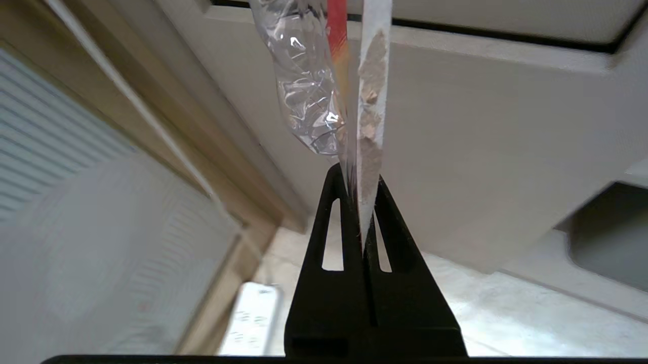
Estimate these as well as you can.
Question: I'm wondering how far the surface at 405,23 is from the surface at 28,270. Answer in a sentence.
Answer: It's about 432 millimetres.

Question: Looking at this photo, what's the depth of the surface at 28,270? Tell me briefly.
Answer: Roughly 345 millimetres.

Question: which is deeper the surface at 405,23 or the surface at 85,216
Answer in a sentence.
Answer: My answer is the surface at 85,216.

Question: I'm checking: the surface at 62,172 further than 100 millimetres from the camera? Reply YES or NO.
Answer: YES

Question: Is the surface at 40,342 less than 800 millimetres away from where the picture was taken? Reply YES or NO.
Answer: YES

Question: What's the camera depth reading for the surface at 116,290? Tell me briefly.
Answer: 454 millimetres.

